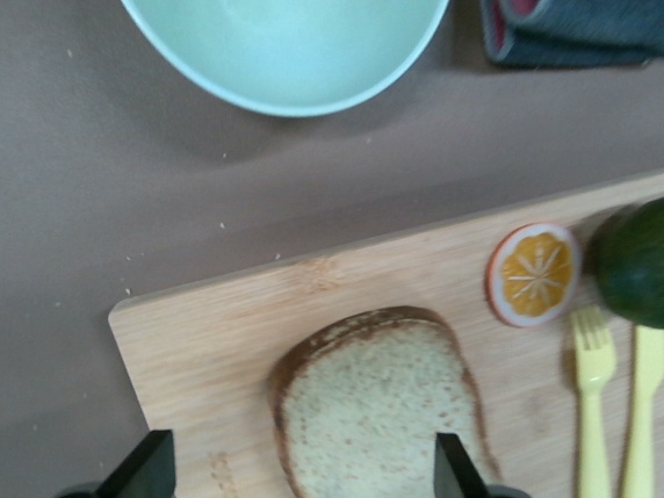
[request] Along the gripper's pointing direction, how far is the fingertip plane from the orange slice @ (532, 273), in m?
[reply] Looks like 0.085 metres.
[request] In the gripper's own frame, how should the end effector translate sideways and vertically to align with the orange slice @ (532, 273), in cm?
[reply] Move the gripper 11.7 centimetres right and 5.4 centimetres up.
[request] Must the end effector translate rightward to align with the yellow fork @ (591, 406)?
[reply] yes
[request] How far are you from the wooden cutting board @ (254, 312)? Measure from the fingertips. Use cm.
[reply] About 7.6 centimetres.
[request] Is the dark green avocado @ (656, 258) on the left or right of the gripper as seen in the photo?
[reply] Easy: right.
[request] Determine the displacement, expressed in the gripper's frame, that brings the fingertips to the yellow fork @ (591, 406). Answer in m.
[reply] Measured from the fingertips in the tool frame, the yellow fork @ (591, 406) lies 0.169 metres right, 0.032 metres down and 0.109 metres forward.
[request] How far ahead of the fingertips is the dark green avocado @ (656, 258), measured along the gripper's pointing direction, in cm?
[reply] Approx. 5.0 centimetres.
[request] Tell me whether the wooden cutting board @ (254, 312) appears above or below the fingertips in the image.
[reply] The wooden cutting board @ (254, 312) appears above the fingertips in the image.
